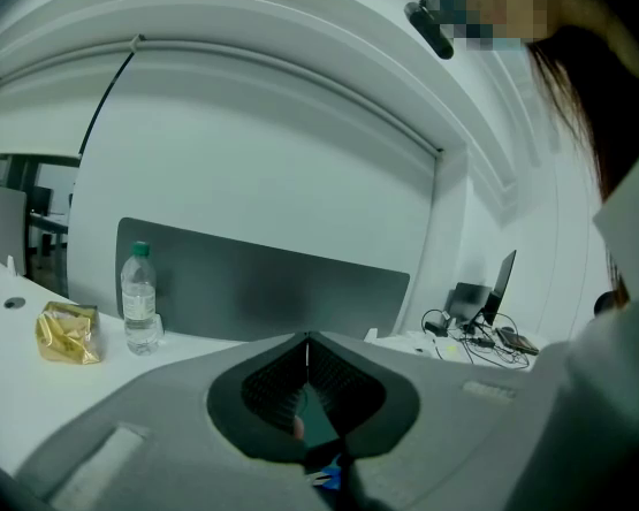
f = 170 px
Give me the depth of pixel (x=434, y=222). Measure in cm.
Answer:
about 93.1 centimeters
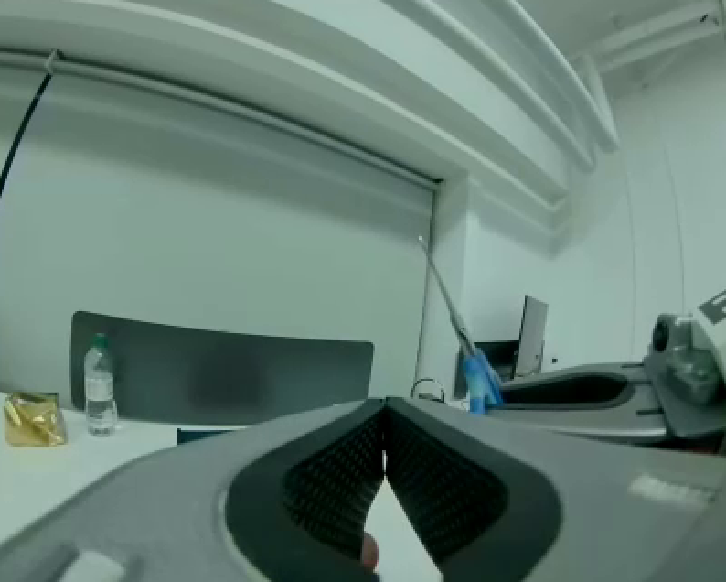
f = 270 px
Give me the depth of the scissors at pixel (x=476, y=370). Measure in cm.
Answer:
about 15.6 centimeters
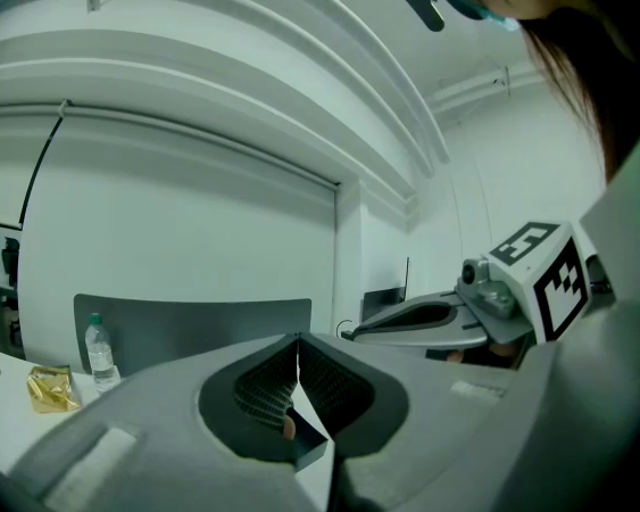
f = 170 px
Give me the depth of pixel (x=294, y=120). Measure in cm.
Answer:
about 82.7 centimeters
